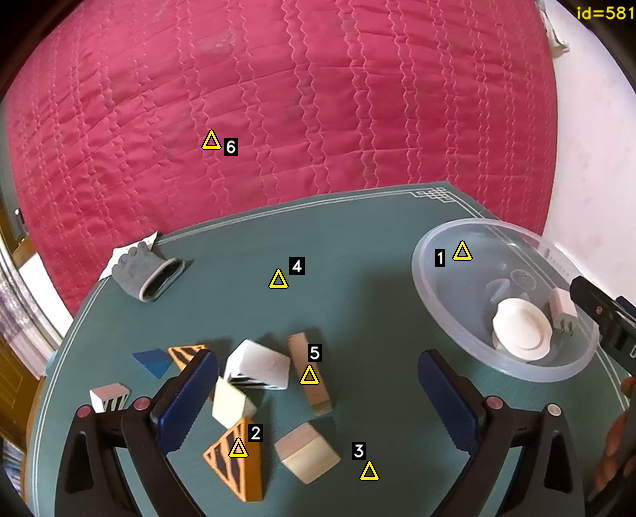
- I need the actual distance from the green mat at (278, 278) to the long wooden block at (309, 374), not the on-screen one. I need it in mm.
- 145 millimetres
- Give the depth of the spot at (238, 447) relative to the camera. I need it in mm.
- 114 millimetres
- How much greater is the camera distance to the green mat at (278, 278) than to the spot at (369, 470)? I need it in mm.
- 159 millimetres
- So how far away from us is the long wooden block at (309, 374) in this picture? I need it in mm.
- 152 millimetres
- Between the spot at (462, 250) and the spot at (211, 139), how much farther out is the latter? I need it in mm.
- 110 millimetres
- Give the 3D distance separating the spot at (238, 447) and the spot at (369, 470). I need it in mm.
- 82 millimetres
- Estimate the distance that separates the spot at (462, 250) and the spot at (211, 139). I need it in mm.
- 439 millimetres
